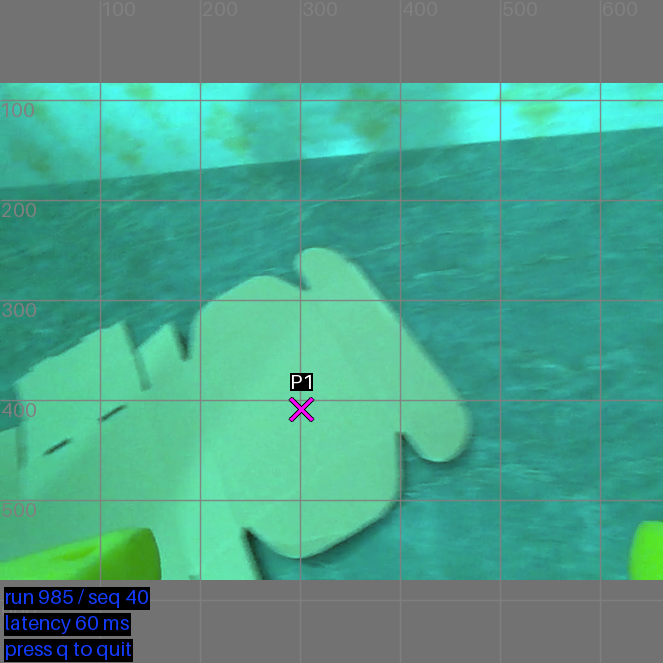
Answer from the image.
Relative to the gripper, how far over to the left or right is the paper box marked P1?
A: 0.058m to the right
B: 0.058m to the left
B
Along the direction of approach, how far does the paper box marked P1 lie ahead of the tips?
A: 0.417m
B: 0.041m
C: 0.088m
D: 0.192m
D
